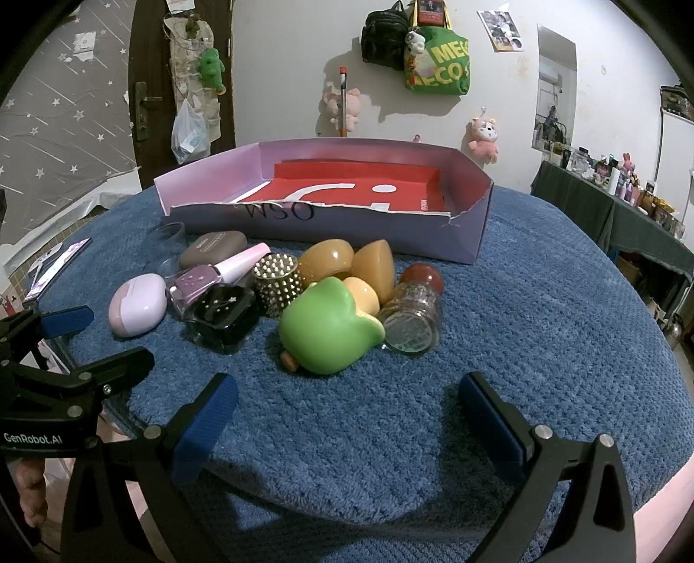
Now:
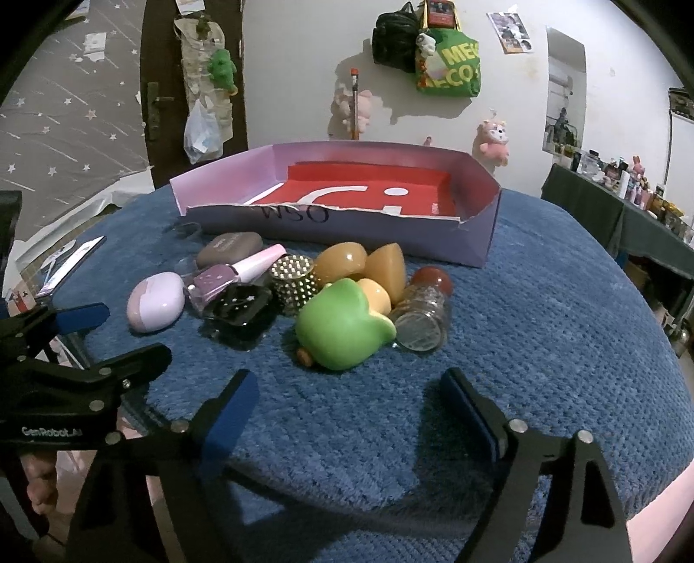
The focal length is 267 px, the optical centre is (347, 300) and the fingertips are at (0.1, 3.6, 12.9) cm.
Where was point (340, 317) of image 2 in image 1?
[325, 318]
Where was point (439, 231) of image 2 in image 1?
[429, 227]
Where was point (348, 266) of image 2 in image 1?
[333, 265]
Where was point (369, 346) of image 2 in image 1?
[357, 348]
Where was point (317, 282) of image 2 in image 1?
[302, 281]
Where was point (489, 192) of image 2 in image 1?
[480, 187]
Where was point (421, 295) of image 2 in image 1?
[411, 293]
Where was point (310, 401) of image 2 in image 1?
[295, 408]
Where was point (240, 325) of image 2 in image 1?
[222, 328]
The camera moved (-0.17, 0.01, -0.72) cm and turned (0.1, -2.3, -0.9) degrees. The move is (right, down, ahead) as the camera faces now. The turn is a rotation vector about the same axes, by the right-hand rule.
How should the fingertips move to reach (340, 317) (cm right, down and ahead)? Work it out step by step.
Match in image 1: (325, 318)
Lens distortion: small
With the camera's turn undone = (325, 318) rotated by (-0.1, 2.3, 0.9) degrees = (335, 318)
Disparity in x = 335 - 340 = -5 px, too small to triangulate
Depth by eye ≈ 11.8 cm
Right of the camera = (x - centre x) · depth / focal length = (340 - 347) · 11.8 / 267 = -0.3 cm
Down from the camera = (y - centre y) · depth / focal length = (317 - 300) · 11.8 / 267 = 0.8 cm
From the fingertips = (right, down, depth) - fingertips = (-0.3, 0.8, 11.8) - (0.1, 3.6, 12.9) = (-0.4, -2.8, -1.1) cm
Would closing now pinch that exact spot? no
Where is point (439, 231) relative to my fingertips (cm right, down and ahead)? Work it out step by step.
Match in image 1: (429, 227)
Lens distortion: small
With the camera's turn undone = (429, 227) rotated by (-0.1, 2.3, 0.9) degrees = (442, 228)
Disparity in x = 442 - 439 = 3 px, too small to triangulate
Depth by eye ≈ 18.1 cm
Right of the camera ≈ 6.6 cm
Down from the camera ≈ -5.1 cm
From the fingertips = (right, down, depth) - fingertips = (6.6, -5.1, 18.1) - (0.1, 3.6, 12.9) = (6.5, -8.7, 5.2) cm
Would closing now pinch that exact spot? no
